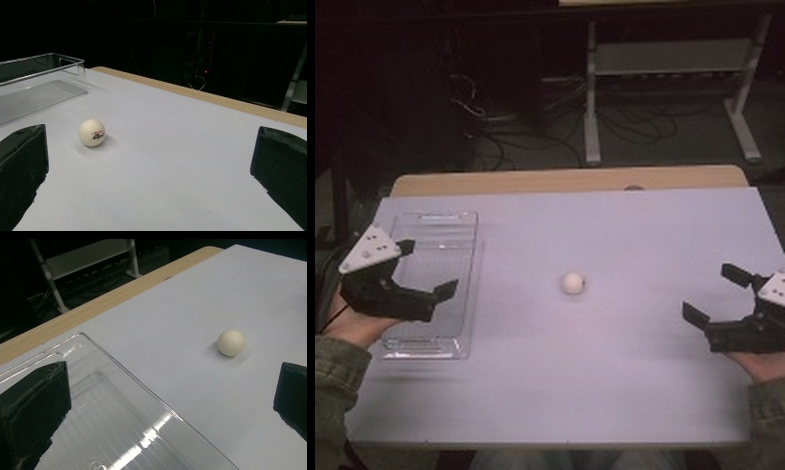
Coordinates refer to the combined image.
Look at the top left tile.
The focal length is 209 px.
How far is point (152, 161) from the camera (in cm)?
27.9
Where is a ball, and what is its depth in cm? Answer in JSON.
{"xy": [91, 132], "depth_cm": 29.0}
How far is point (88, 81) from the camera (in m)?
0.57
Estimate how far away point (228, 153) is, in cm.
28.6
